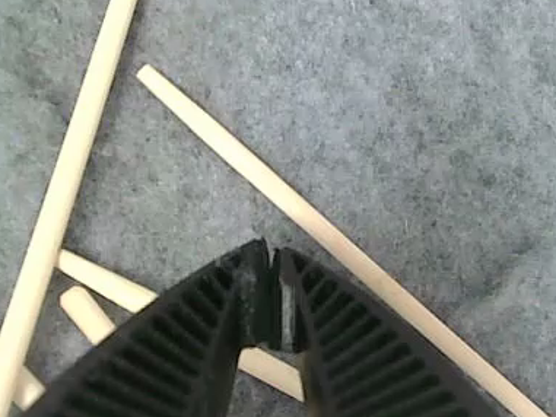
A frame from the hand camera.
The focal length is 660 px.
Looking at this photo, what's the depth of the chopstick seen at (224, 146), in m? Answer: 0.158 m, roughly.
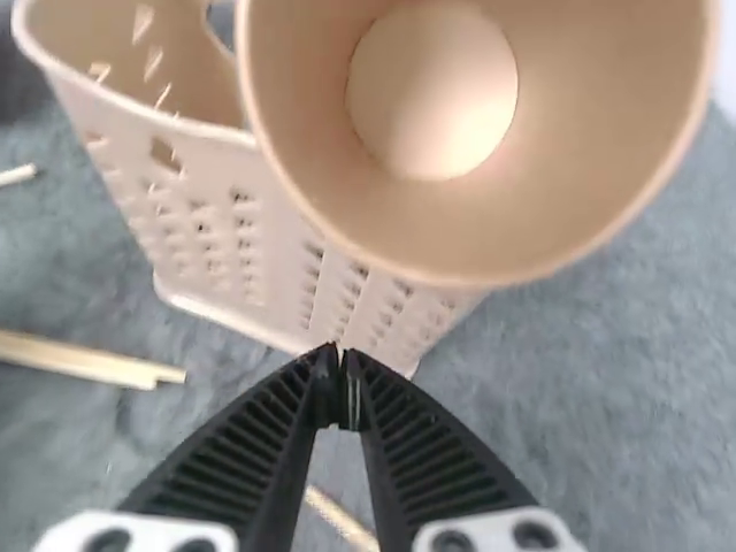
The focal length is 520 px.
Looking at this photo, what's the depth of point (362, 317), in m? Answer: 0.205 m, roughly.
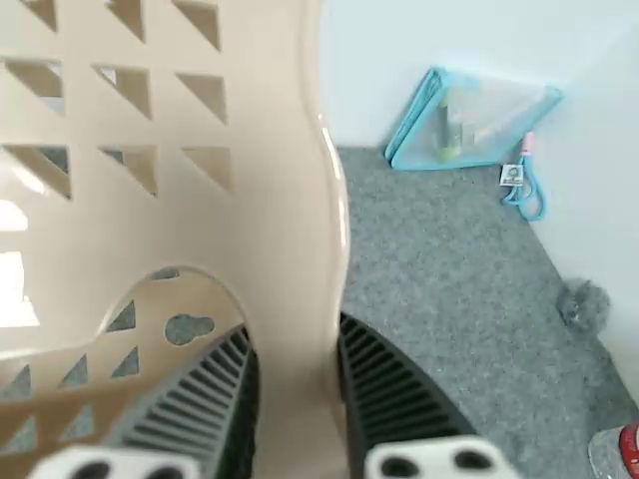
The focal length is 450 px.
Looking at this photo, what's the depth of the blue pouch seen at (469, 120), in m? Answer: 0.524 m, roughly.
